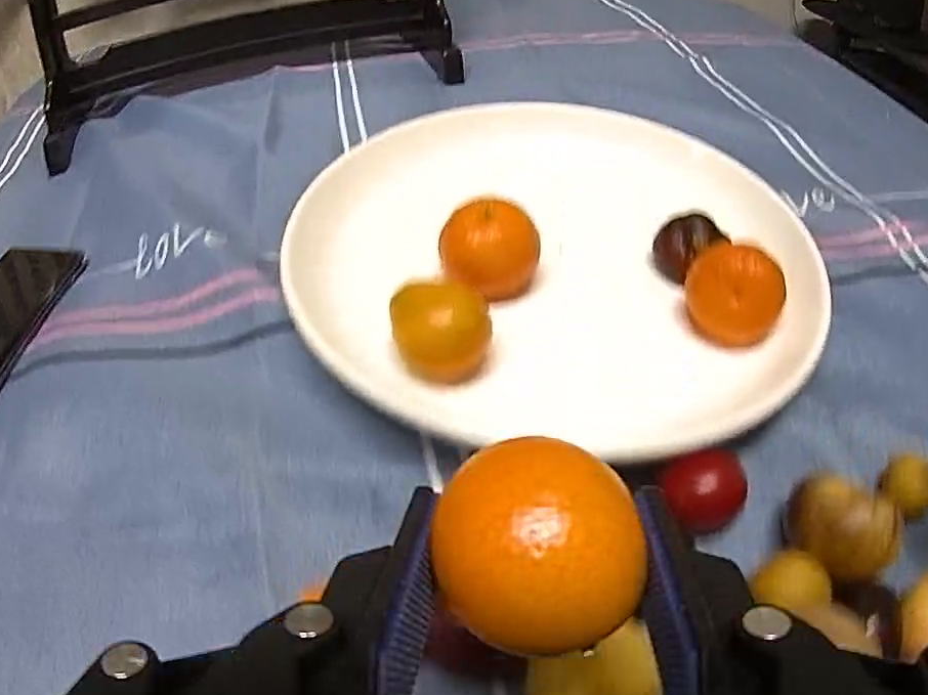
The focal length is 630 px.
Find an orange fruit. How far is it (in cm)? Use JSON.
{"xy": [537, 531], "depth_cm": 9.3}
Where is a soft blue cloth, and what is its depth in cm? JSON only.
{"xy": [167, 467], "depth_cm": 21.4}
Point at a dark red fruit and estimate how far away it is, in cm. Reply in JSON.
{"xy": [702, 485], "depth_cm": 20.5}
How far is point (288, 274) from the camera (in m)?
0.248
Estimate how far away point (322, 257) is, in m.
0.281
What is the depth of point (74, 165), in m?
0.371
